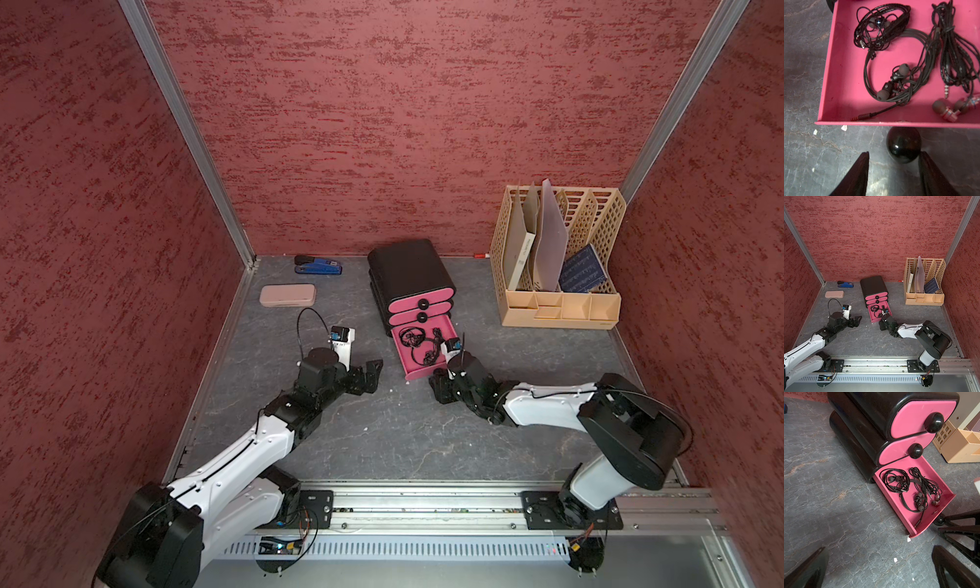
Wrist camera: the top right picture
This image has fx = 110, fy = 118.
> How long is a straight line from the fingertips to the bottom drawer seen at (846, 76)? Round it.
11 cm
